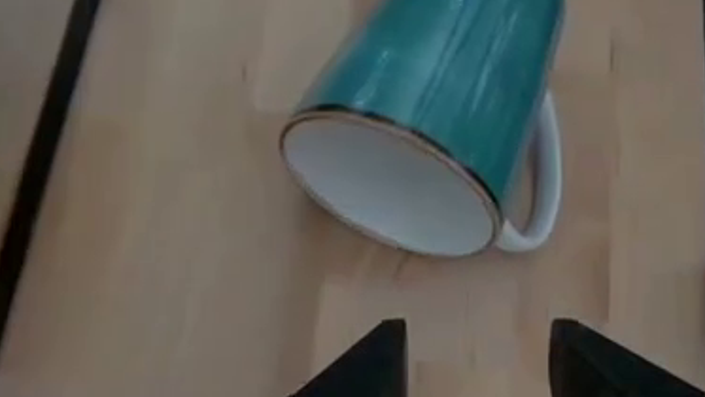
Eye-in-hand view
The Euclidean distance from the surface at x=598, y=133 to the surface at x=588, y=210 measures 4.4 centimetres.
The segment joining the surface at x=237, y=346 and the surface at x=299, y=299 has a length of 3.4 centimetres.
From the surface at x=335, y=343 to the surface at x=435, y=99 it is 12.4 centimetres.
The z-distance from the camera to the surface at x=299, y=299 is 28.4 centimetres.
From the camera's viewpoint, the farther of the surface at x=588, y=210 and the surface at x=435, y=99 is the surface at x=588, y=210.
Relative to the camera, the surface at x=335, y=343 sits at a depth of 27.8 centimetres.
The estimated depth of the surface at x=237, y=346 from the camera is 27.6 centimetres.
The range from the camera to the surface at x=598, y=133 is 31.5 centimetres.
